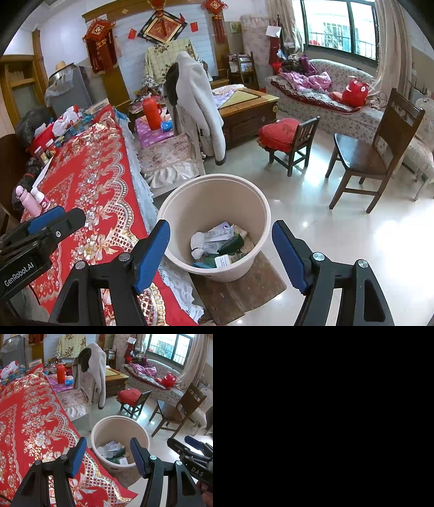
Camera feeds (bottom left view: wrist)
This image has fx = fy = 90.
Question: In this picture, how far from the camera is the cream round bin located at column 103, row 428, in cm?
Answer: 48.1 centimeters

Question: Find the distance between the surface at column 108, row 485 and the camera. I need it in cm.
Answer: 21.4 centimeters

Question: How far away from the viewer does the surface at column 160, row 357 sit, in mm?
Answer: 2161 millimeters

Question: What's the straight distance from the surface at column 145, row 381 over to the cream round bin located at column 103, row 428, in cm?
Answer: 201.1 centimeters

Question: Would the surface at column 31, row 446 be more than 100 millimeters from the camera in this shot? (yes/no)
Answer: yes

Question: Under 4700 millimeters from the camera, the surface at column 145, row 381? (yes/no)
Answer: yes

